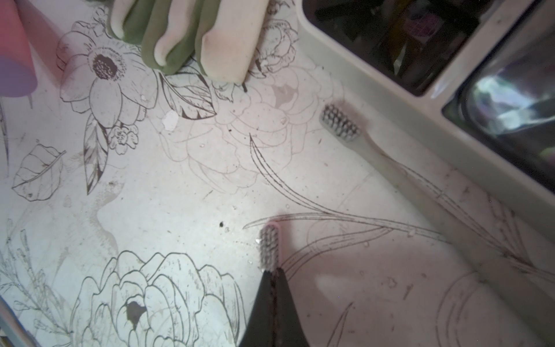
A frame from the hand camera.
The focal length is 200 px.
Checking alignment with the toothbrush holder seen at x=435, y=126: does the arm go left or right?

Easy: right.

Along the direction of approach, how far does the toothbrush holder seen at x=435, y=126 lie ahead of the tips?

About 0.6 inches along the axis.

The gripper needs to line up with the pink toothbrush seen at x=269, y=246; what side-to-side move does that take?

Roughly 0.1 inches to the left.

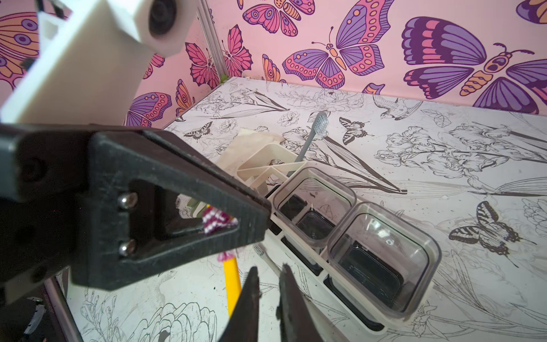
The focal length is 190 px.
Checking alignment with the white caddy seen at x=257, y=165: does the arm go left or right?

Easy: left.

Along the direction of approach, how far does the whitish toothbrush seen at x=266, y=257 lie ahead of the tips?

About 5.6 inches along the axis.

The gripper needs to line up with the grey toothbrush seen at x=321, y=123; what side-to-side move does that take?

Roughly 2.1 inches to the right.

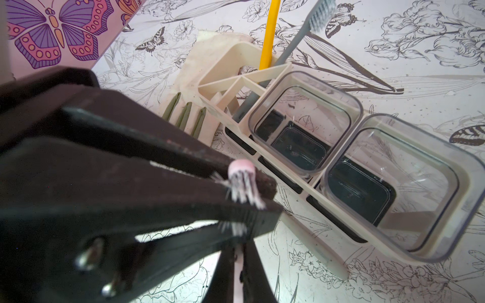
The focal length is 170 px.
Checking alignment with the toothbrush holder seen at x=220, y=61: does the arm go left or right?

Easy: left.

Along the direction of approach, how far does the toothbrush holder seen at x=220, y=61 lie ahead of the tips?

About 5.8 inches along the axis.

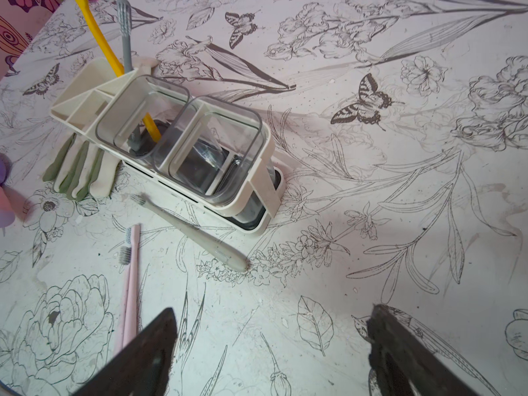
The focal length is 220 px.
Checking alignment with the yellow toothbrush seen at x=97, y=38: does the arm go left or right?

Easy: left.

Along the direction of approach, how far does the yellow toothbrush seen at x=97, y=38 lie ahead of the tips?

About 6.9 inches along the axis.

